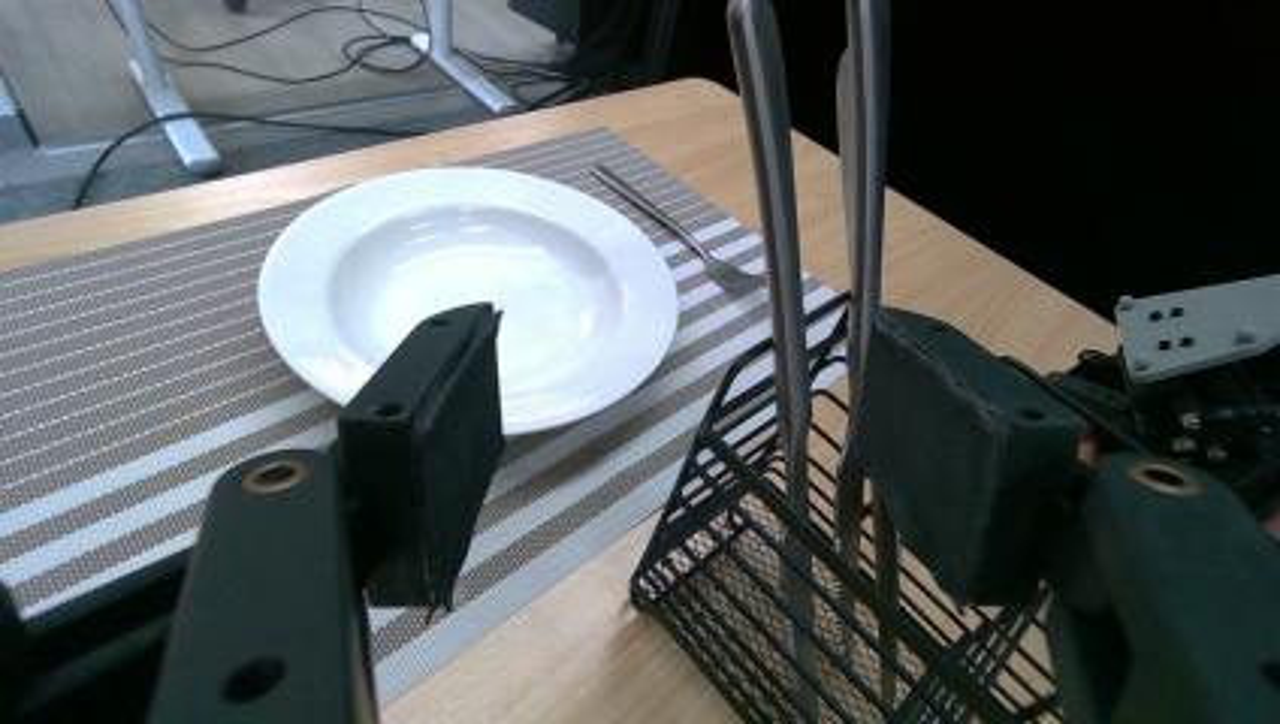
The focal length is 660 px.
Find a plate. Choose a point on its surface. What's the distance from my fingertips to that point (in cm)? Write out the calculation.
Where the fingertips would meet: at (698, 373), depth ≈ 11.2 cm
Plate: at (433, 239), depth ≈ 39.0 cm
Ahead = object depth - fingertip depth = 39.0 - 11.2 = 27.8 cm
Right of the fingertips ≈ -13.3 cm
Down from the fingertips ≈ -7.5 cm
Distance = √(ahead² + right² + down²) = √(27.8² + (-13.3)² + (-7.5)²) = 31.7 cm
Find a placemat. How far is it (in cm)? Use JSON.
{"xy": [152, 393], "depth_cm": 30.0}
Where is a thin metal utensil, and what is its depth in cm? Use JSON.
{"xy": [735, 279], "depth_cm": 44.1}
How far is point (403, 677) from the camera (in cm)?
23.7
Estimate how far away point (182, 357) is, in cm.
31.7
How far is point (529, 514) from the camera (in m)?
0.293
